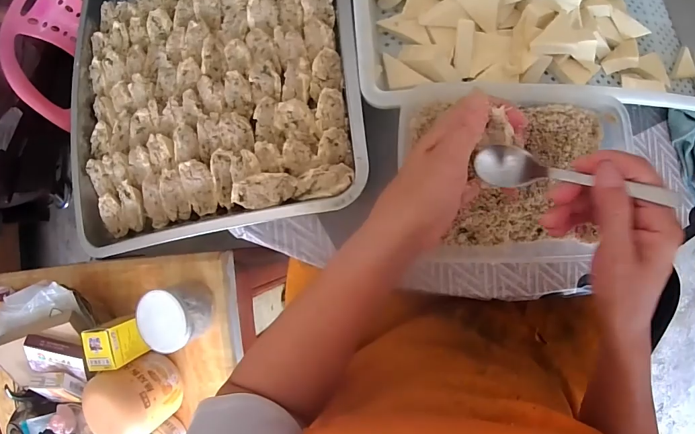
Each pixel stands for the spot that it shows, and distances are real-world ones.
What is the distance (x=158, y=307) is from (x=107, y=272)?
0.718 feet

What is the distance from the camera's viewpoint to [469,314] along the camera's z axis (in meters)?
0.44

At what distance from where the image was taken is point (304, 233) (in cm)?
41.2

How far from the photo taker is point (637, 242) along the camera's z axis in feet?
0.65

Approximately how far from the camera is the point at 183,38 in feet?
1.30

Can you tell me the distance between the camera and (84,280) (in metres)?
0.61

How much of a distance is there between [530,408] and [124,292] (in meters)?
0.61

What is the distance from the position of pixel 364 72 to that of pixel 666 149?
0.34m

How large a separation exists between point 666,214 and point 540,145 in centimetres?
17.7

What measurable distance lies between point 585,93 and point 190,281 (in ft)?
1.79

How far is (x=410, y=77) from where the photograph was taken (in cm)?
38.2

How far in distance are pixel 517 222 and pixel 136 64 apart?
439 millimetres

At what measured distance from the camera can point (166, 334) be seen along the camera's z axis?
1.577 ft

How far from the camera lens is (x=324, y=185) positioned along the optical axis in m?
0.37

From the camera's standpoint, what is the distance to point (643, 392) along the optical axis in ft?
0.81

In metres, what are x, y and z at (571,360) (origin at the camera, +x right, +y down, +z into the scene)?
(0.261, 0.161, 0.409)

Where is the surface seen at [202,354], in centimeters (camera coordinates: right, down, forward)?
(-22.5, 19.5, 57.1)

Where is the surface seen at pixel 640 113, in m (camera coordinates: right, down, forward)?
(0.311, -0.133, 0.363)
